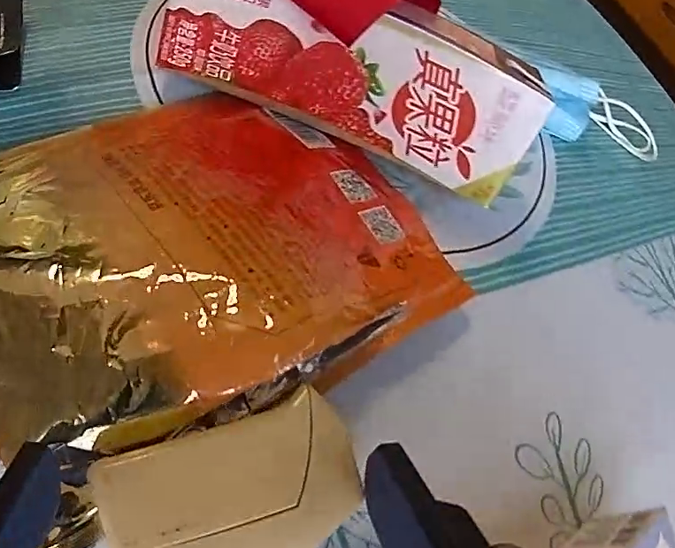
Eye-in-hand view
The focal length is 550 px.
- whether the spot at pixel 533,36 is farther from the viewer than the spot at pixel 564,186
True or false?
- true
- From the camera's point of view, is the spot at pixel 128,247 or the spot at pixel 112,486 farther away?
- the spot at pixel 128,247
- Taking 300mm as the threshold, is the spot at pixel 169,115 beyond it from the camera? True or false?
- false
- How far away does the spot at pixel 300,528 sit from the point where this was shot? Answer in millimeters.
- 116mm
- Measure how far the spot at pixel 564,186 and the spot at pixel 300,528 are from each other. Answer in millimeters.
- 212mm
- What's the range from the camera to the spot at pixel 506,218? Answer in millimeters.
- 227mm
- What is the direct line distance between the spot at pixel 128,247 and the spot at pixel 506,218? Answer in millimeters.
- 158mm
